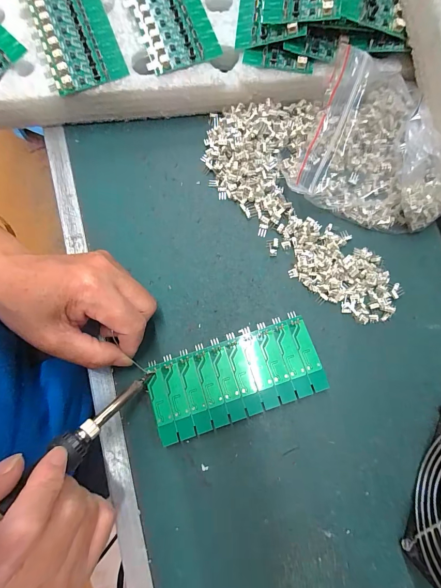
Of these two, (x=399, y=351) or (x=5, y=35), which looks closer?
(x=399, y=351)

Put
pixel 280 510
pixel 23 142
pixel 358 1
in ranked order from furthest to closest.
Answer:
pixel 23 142, pixel 358 1, pixel 280 510

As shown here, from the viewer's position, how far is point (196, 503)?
23.4cm

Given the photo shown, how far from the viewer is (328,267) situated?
0.259 m

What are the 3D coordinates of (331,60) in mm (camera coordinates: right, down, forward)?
(98, -204, 275)

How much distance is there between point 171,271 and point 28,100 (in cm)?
19.4

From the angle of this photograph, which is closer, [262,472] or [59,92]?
[262,472]

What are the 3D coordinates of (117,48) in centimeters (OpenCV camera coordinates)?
(-9.2, -22.0, 29.2)

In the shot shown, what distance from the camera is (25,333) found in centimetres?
21.0

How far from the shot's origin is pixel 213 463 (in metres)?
0.237

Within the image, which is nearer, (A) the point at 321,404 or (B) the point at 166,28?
(A) the point at 321,404

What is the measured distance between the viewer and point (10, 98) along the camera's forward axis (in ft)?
0.933

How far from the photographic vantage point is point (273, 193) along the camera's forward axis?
28.2cm

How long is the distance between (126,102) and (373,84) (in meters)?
0.225

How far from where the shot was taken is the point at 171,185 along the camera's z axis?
29.7 cm

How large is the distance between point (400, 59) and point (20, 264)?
353mm

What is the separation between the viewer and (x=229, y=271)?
10.78 inches

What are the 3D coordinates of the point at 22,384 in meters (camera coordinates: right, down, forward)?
(-0.197, 0.092, 0.310)

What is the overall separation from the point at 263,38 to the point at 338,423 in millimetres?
335

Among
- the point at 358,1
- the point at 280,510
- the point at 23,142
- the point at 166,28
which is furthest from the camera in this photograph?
the point at 23,142

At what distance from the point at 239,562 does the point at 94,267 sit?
246 millimetres

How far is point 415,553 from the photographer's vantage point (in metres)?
0.204

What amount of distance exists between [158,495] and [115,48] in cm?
38.8
